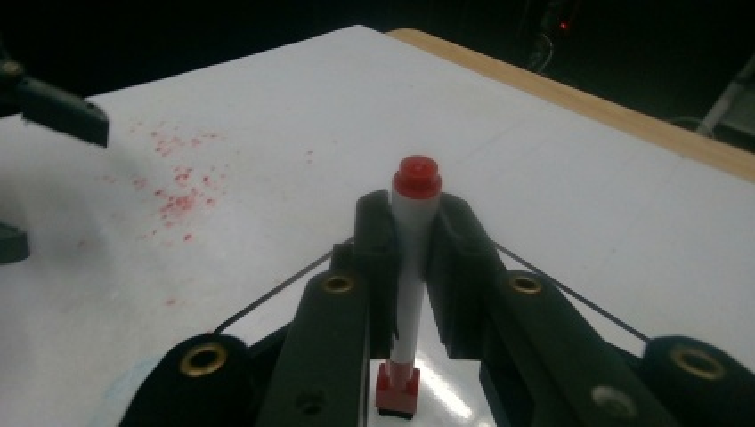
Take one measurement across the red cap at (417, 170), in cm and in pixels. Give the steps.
Real size ≈ 1.0 cm
Edges: (417, 155), (417, 198)
Apparent size = 198 − 155 = 43 px
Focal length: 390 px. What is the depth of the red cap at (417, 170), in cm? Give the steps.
Depth = focal length × real size ÷ apparent size = 390 × 1.0 ÷ 43 = 9.1 cm
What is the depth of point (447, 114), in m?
0.35
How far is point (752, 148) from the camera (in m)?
1.22
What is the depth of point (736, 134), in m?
1.24
